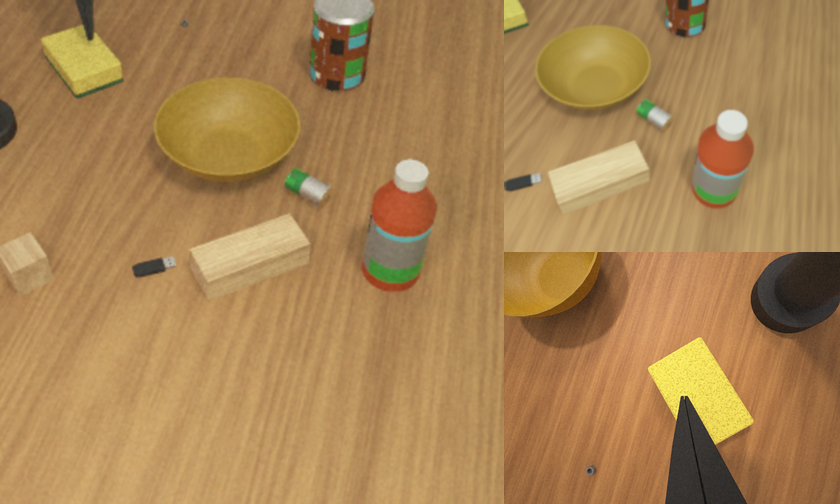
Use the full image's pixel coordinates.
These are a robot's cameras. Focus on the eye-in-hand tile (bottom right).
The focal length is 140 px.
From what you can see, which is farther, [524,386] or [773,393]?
[524,386]

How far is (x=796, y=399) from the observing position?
166 millimetres

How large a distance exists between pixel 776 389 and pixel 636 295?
0.22 metres

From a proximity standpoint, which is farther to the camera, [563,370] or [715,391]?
[563,370]

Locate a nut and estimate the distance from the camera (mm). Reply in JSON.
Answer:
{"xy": [588, 470], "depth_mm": 177}

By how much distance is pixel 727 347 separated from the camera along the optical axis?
0.581 feet

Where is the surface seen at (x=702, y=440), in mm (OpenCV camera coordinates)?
(17, 34, 77)

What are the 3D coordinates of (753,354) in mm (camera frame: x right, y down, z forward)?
(101, -29, 174)

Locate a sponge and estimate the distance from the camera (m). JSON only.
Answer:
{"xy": [702, 389], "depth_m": 0.145}

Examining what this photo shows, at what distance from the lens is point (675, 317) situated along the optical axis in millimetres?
186

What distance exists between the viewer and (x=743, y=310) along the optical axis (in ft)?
0.59

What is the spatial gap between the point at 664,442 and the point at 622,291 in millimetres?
210

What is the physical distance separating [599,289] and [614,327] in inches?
2.45

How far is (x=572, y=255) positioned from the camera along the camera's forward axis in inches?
7.96

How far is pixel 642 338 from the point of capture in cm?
18.7

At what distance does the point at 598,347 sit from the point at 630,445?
136 millimetres

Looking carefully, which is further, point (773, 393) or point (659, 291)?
point (659, 291)

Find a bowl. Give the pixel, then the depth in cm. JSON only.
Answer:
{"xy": [547, 281], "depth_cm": 20.2}

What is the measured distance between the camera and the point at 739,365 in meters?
0.17

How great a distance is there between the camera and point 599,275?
20.0 centimetres
